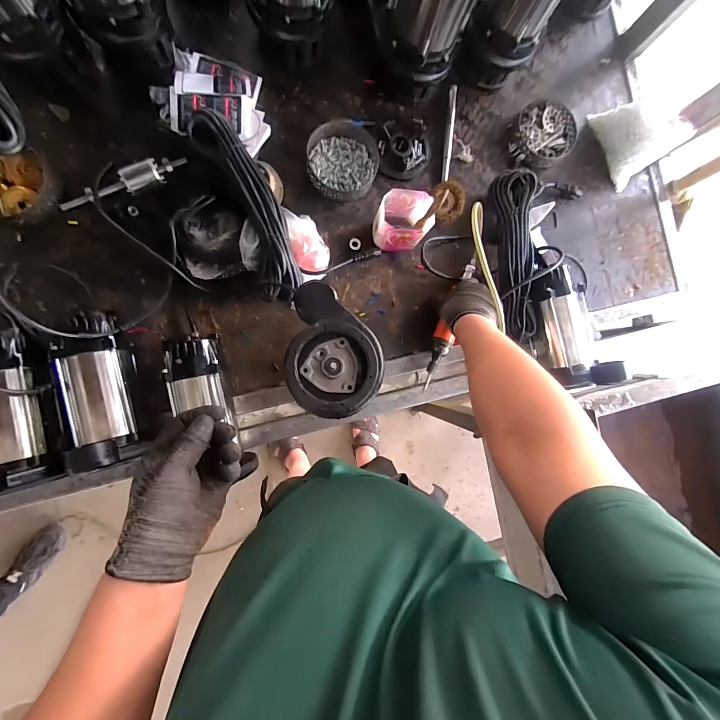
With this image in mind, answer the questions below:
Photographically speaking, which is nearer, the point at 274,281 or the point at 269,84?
the point at 274,281

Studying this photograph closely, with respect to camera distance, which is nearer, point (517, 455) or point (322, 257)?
point (517, 455)

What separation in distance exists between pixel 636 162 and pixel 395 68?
53.7 centimetres

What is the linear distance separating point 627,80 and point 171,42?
97.4cm

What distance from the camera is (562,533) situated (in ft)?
0.837

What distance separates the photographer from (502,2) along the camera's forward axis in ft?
1.963

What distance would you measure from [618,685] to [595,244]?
0.833m

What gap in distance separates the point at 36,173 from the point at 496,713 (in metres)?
0.860

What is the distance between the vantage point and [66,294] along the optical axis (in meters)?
0.582

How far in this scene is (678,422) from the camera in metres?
0.896

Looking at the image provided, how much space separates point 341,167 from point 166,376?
1.632 feet

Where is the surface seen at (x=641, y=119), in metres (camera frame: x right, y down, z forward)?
(0.566, -0.483, 0.684)

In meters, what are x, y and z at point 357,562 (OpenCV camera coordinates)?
(-0.002, 0.174, 0.291)

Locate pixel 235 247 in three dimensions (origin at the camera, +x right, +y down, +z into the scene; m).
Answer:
(-0.213, -0.194, 0.584)

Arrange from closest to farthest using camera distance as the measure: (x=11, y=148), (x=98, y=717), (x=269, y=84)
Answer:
(x=98, y=717), (x=11, y=148), (x=269, y=84)

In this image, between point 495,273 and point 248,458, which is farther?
point 495,273

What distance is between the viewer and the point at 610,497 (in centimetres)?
25.4

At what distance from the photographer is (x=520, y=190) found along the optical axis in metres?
0.661

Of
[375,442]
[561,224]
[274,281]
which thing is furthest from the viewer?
[375,442]

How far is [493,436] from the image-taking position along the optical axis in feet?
1.226

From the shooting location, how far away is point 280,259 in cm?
55.0

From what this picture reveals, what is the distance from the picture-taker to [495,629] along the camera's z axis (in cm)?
19.9

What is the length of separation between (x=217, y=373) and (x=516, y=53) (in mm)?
812
